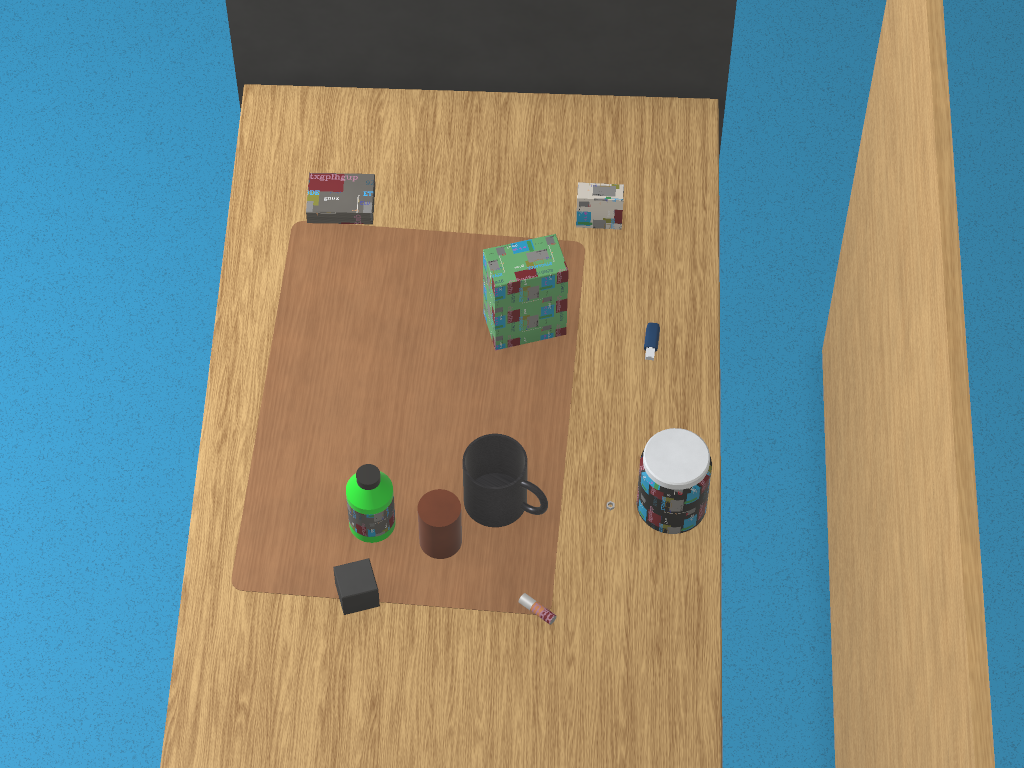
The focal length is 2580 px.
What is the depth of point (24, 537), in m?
4.027
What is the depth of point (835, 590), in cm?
389.5
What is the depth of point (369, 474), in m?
3.181
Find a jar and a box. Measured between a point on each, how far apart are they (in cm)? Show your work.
Jar: pixel (674, 481), depth: about 317.3 cm
Box: pixel (599, 205), depth: about 349.0 cm
Offset across the image: about 37.0 cm
Depth offset = 349.0 - 317.3 = 31.7 cm
Straight-line distance = sqrt(offset across the image^2 + depth offset^2) = sqrt(37.0^2 + 31.7^2) = 48.7 cm
